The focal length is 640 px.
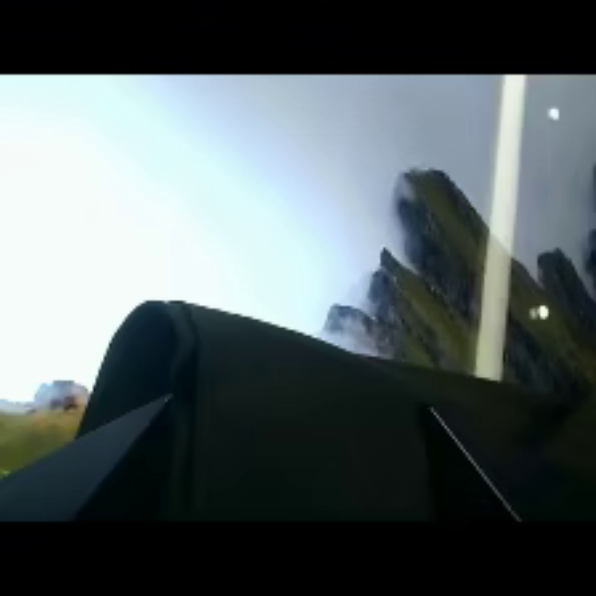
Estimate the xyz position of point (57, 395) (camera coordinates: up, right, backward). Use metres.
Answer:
(-0.034, -0.086, -0.249)

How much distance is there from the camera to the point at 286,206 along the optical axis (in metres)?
0.325

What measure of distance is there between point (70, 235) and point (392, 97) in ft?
0.676

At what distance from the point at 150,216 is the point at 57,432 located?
104mm

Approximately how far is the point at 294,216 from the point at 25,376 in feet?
0.495

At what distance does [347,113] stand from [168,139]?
10.8 cm

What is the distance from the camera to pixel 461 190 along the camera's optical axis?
389mm

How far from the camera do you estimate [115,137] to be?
28.7cm

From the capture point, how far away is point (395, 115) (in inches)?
14.53

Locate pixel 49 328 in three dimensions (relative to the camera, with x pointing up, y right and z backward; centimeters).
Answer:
(-0.8, -9.1, -25.4)

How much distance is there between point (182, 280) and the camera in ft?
0.945

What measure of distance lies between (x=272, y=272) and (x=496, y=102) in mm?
211

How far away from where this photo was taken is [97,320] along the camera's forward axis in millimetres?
266

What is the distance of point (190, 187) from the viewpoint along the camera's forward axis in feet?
0.985

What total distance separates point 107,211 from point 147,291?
1.53 inches

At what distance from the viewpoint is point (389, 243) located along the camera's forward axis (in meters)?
0.352

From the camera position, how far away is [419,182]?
0.373 metres

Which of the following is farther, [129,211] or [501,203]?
[501,203]

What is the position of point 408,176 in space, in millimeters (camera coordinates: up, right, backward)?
(76, 75, -370)

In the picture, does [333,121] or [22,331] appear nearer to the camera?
[22,331]

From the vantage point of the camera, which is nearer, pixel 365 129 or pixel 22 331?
pixel 22 331
